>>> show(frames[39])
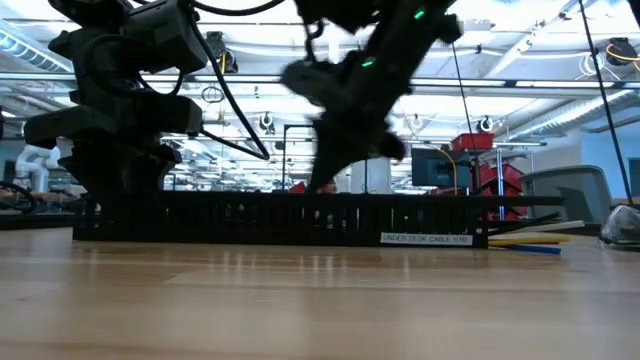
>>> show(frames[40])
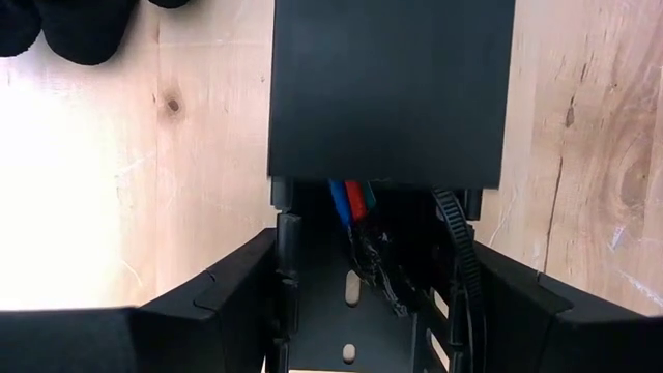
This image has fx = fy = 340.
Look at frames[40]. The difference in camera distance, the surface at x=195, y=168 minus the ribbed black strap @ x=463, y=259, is 1.5 in.
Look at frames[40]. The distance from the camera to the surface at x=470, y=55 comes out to 2.9 in.
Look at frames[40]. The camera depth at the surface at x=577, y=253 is 4.8 in.
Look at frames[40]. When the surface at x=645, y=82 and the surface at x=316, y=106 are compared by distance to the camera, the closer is the surface at x=316, y=106.
